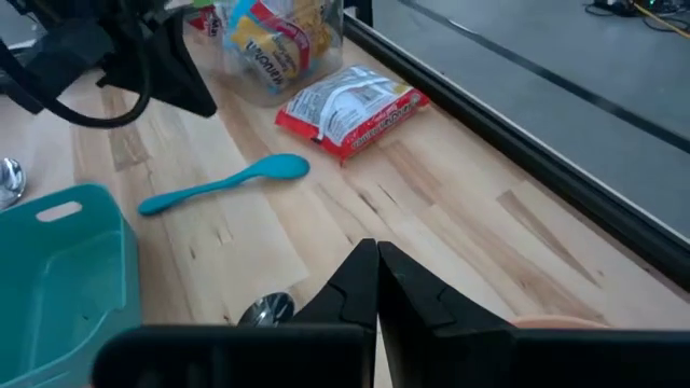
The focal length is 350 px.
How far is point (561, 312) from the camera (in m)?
0.25
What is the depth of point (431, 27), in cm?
234.5
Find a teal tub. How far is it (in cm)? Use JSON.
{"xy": [70, 303], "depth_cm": 28.9}
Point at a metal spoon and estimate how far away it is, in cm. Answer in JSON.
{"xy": [17, 176], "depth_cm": 38.2}
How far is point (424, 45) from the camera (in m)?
2.20
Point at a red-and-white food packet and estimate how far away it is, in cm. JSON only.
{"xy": [353, 106], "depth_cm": 35.9}
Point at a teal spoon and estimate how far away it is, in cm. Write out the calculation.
Position in the image: (284, 166)
Edges: (143, 202), (306, 161)
Apparent size = √((306 − 143)² + (202 − 161)²) = 168 px
True size ≈ 17.0 cm
Distance = focal length × true size ÷ apparent size = 350 × 17.0 ÷ 168 = 35.4 cm
